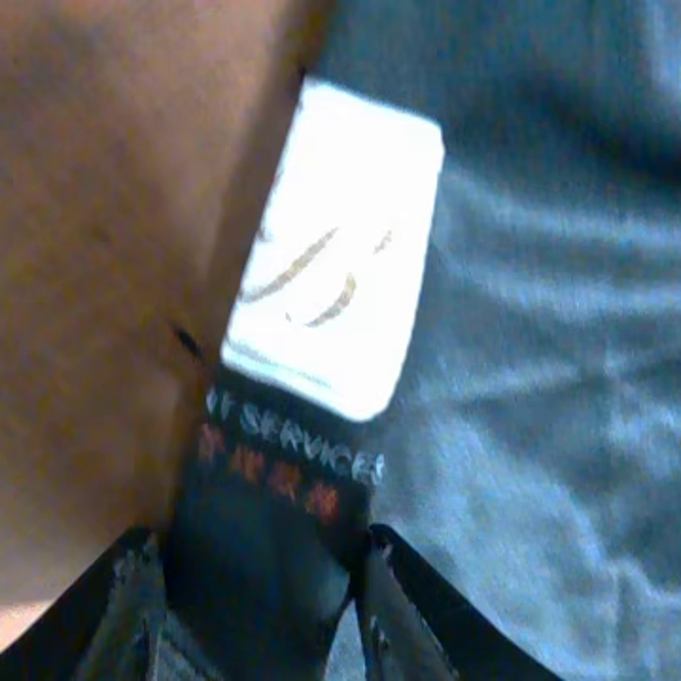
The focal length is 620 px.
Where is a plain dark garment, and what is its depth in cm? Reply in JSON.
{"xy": [619, 437], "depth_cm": 10.2}
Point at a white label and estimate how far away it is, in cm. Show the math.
Pixel: (333, 275)
Endpoints: (300, 393), (390, 106)
Size in the image = √((390 - 300)² + (393 - 106)²) = 301 px
True size ≈ 3.8 cm
Depth = focal length × true size / size in the image = 620 × 3.8 / 301 = 7.8 cm
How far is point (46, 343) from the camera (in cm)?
8.3
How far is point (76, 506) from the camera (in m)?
0.091
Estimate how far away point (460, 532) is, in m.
0.100
